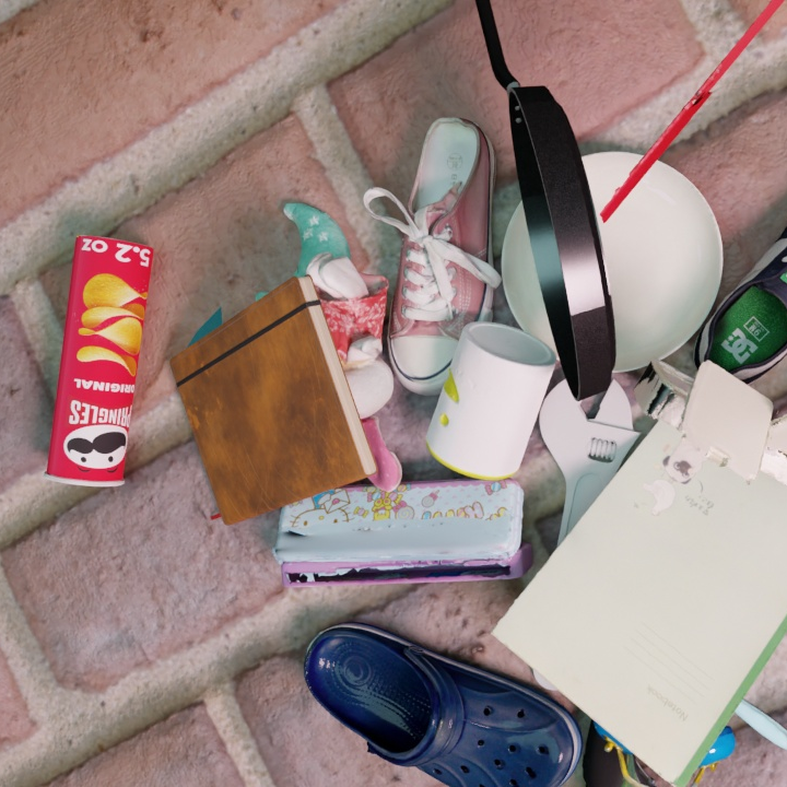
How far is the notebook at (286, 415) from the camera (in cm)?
84.6
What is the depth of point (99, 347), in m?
0.883
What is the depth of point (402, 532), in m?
0.808
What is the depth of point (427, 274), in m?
0.800
